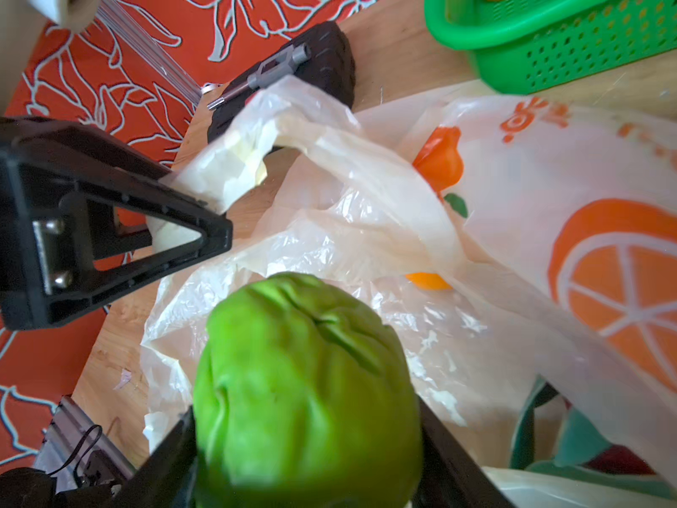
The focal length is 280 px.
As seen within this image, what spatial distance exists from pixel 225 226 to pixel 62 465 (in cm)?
57.5

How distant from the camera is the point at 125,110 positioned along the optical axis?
603 millimetres

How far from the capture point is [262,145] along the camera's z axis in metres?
0.13

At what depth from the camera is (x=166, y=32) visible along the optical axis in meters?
0.61

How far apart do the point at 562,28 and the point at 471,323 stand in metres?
0.20

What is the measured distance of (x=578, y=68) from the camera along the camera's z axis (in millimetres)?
248

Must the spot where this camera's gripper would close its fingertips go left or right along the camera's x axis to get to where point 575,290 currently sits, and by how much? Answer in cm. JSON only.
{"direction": "right", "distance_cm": 9.1}

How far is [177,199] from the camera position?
12.0cm

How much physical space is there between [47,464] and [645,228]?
78.1cm

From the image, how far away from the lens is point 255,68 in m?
0.44

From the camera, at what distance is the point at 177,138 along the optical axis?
28.02 inches

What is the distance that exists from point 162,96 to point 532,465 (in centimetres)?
89.1

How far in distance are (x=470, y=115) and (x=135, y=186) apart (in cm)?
16.3

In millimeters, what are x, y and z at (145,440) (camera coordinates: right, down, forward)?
(-257, 232, 359)

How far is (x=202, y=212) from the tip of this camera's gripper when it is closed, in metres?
0.09

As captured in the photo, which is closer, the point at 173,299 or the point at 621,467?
the point at 621,467

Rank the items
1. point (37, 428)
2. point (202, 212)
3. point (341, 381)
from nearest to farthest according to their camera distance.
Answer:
point (341, 381) < point (202, 212) < point (37, 428)

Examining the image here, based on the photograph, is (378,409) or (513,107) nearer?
(378,409)

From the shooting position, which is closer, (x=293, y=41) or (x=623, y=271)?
(x=623, y=271)

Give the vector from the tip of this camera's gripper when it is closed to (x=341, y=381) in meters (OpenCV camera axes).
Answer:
(0.012, -0.020, -0.028)

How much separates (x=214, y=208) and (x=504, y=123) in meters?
0.15

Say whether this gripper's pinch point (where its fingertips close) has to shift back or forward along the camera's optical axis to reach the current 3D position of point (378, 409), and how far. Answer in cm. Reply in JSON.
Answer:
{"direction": "back", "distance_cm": 2.8}

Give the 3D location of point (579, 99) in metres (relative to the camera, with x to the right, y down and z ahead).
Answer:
(0.200, -0.122, 0.258)

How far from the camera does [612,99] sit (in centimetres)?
24.6

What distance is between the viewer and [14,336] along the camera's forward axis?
0.45 m

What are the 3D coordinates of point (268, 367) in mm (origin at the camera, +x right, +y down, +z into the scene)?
(-16, 24, 65)

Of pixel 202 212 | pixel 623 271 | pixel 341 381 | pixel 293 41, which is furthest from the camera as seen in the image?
pixel 293 41
